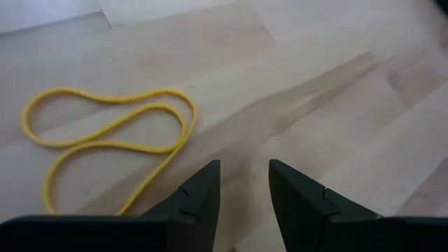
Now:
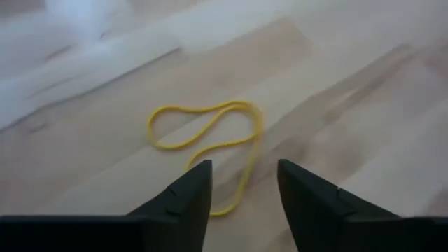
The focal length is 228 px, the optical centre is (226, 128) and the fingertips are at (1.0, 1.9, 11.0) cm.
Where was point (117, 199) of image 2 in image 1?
out of view
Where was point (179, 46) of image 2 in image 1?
[98, 10]
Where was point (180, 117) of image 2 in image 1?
[79, 106]
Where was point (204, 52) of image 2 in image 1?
[130, 24]
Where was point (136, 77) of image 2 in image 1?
[23, 41]
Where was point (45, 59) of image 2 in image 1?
out of view
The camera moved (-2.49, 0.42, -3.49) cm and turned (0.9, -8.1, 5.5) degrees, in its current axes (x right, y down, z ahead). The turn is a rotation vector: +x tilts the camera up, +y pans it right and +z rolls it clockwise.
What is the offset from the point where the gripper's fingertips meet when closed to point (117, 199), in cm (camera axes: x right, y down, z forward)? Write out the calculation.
Same point in image 1: out of view, so can't triangulate
Depth ≈ 13.1 cm
Right of the camera = (x − centre x) × depth ÷ focal length = (117 − 226) × 13.1 ÷ 228 = -6.3 cm
Down from the camera = (y − centre y) × depth ÷ focal length = (199 − 128) × 13.1 ÷ 228 = 4.1 cm
From the fingertips = (right, down, depth) − fingertips = (-6.3, 4.1, 13.1) − (1.0, 1.9, 11.0) = (-7.3, 2.2, 2.1) cm
Would the fingertips close on that exact spot? no
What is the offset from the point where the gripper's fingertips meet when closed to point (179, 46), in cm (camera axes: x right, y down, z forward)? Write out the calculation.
Same point in image 1: (98, 10)
Lens distortion: small
With the camera's turn undone = (98, 10) rotated by (-0.9, 8.1, -5.5) degrees = (129, 33)
Shift in x = 129 − 179 = -50 px
Pixels from centre = 129 − 226 = -97 px
Depth = (focal length × move right − pixels from centre × move ahead) ÷ shift = (228 × (-2.49) − (-97) × (-3.49)) ÷ (-50) = (-567.72 − 338.53) ÷ (-50) = -906.25 ÷ (-50) = 18.1 cm
Right of the camera = (x − centre x) × depth ÷ focal length = (179 − 226) × 18.1 ÷ 228 = -3.7 cm
Down from the camera = (y − centre y) × depth ÷ focal length = (46 − 128) × 18.1 ÷ 228 = -6.5 cm
From the fingertips = (right, down, depth) − fingertips = (-3.7, -6.5, 18.1) − (1.0, 1.9, 11.0) = (-4.7, -8.4, 7.1) cm
Would the fingertips close on that exact spot? no
